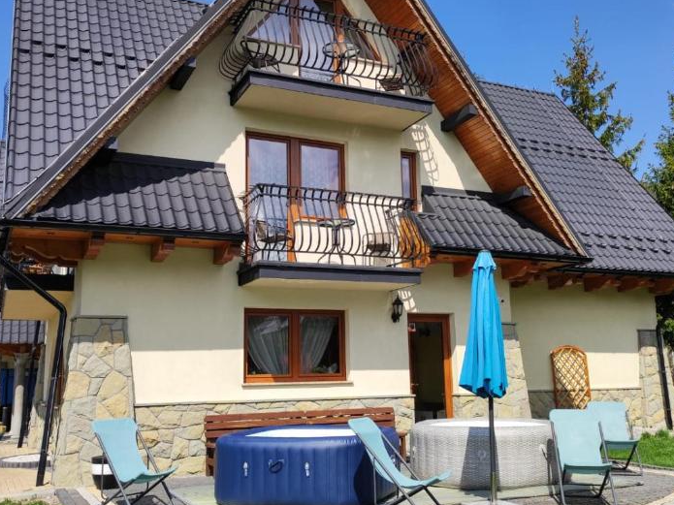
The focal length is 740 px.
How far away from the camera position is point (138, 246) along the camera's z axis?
10.7 meters

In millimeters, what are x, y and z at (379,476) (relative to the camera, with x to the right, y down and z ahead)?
(461, 2414, 8014)

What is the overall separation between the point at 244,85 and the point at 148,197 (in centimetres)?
231

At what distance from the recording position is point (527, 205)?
44.3 feet

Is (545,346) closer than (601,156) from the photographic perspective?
Yes

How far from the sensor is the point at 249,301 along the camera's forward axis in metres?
11.3

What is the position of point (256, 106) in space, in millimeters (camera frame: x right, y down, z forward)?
(-1294, -2358, 11910)

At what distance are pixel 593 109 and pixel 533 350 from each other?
13.1m

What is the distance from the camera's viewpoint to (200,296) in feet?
36.1

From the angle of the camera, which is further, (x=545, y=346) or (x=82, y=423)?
(x=545, y=346)

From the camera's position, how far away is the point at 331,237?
12039mm

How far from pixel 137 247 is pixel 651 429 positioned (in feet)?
36.3

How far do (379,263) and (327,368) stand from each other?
1975 mm

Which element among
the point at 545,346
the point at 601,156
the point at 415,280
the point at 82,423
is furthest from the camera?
the point at 601,156

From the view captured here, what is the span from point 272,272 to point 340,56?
150 inches

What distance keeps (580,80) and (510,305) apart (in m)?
13.4

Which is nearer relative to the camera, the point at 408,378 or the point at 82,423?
the point at 82,423

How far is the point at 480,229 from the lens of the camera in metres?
12.9

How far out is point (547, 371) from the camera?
14761mm

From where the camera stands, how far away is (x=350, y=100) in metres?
11.8

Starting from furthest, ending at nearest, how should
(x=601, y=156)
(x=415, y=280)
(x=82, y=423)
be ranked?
(x=601, y=156) > (x=415, y=280) > (x=82, y=423)

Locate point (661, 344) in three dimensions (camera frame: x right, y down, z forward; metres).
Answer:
(7.04, 1.99, 15.99)

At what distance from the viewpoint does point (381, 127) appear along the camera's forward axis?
42.9 feet
